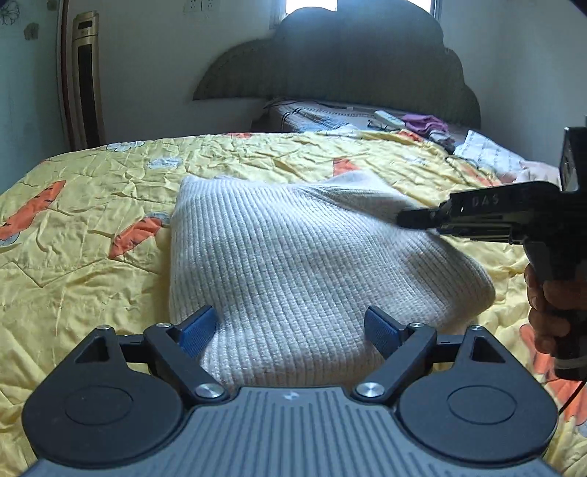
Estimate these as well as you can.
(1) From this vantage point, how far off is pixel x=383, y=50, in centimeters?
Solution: About 124.4 cm from the camera.
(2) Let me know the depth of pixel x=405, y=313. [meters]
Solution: The camera is 0.143 m from pixel x=405, y=313.
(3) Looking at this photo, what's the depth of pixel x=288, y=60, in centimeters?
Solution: 119.1 cm, roughly.
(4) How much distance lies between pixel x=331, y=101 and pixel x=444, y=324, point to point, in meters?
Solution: ~1.524 m
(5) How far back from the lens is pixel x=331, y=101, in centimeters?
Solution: Its depth is about 139.9 cm.
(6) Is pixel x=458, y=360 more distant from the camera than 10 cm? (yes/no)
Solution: no
